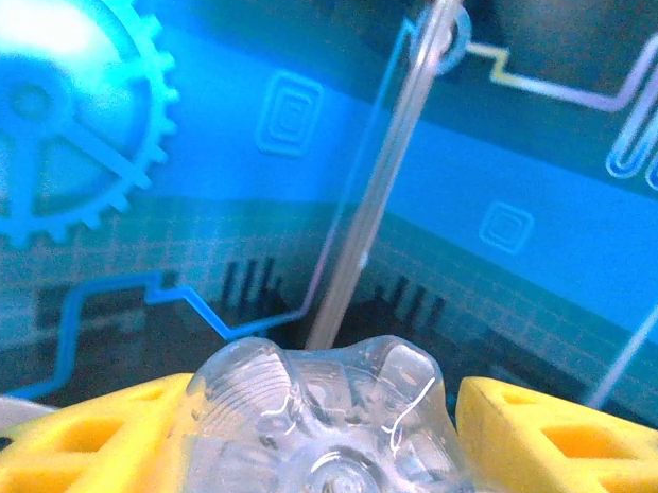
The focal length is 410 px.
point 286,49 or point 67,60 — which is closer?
point 67,60

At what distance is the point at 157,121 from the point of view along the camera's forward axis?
0.459 meters

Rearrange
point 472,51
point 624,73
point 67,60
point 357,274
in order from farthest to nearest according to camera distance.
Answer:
point 357,274 → point 472,51 → point 624,73 → point 67,60

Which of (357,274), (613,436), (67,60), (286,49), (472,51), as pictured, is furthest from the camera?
(357,274)

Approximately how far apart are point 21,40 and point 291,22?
1.012 feet

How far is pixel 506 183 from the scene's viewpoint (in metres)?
0.708

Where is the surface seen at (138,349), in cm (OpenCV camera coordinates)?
(-27.2, 14.7, 58.6)

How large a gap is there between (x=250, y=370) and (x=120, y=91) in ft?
1.405

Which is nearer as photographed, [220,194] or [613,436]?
[613,436]

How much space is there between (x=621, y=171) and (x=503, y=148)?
0.574 feet

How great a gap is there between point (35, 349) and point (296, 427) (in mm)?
522

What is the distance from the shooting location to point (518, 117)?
0.686 metres

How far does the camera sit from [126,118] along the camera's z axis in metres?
0.433

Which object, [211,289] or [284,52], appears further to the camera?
[211,289]

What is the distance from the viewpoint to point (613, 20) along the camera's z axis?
1.960 ft

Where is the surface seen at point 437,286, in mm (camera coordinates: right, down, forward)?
(210, 78, 801)

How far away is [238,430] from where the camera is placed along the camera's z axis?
0.075 m

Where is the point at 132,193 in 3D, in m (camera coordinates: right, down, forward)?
(-0.228, -0.062, 0.476)

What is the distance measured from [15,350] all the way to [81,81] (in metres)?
0.302

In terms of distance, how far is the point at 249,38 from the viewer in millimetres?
500

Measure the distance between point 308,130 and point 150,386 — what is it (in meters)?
0.602

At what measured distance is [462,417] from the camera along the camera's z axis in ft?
0.300

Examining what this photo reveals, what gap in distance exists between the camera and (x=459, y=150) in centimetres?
75.1
